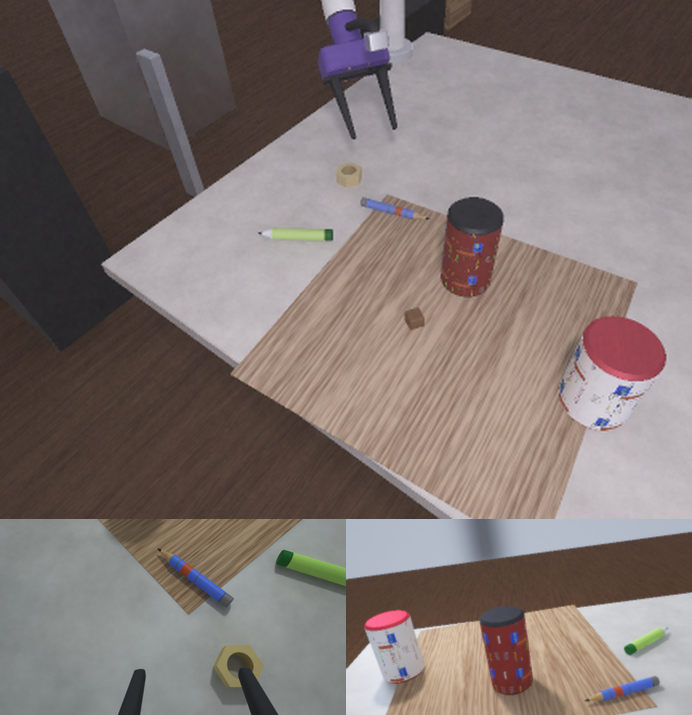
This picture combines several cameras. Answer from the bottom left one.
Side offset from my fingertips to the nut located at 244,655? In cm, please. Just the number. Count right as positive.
+5.8
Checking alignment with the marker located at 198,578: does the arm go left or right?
right
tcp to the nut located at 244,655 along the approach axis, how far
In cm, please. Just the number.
5.1
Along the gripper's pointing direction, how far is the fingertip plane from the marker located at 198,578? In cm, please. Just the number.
11.8
